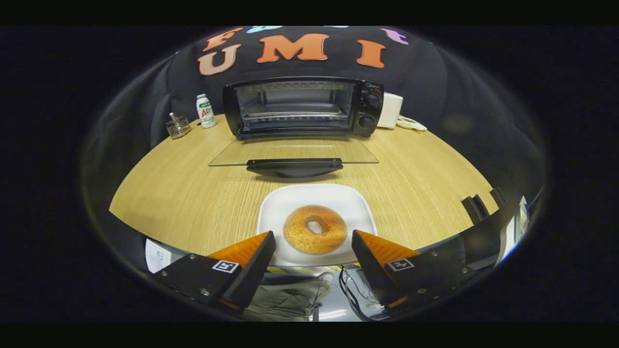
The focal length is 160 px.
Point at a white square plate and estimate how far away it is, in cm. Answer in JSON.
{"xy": [285, 202], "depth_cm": 22.5}
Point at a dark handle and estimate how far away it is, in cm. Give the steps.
Position in the image: (294, 167)
Edge pixels: (246, 168), (342, 167)
Span in the image = √((342 - 246)² + (168 - 167)²) = 96 px
Real span ≈ 15.3 cm
Depth = focal length × real span / span in the image = 160 × 15.3 / 96 = 25.5 cm
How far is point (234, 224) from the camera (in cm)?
19.3
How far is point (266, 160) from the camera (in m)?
0.24
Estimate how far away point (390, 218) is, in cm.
20.2
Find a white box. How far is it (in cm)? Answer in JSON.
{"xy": [390, 110], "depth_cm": 41.7}
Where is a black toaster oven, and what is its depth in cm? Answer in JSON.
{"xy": [302, 107], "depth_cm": 41.0}
